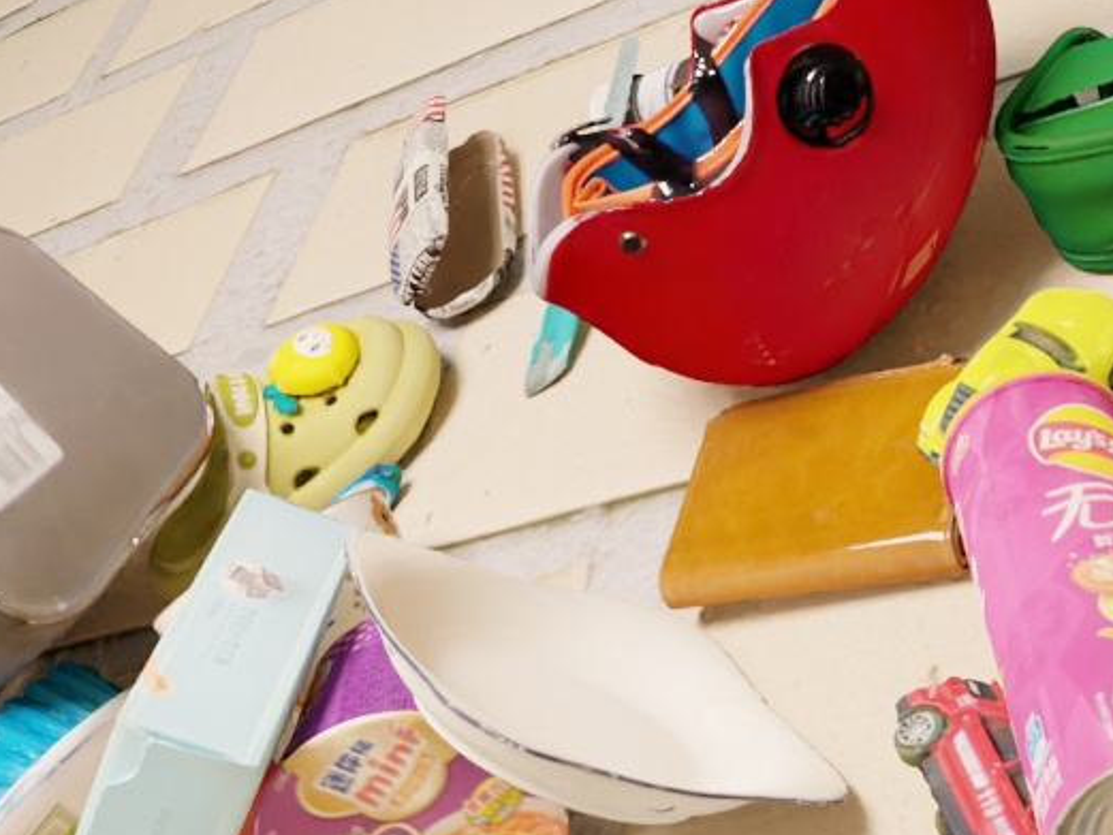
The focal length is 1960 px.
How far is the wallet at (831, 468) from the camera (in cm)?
78.3
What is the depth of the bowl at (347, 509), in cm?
87.0
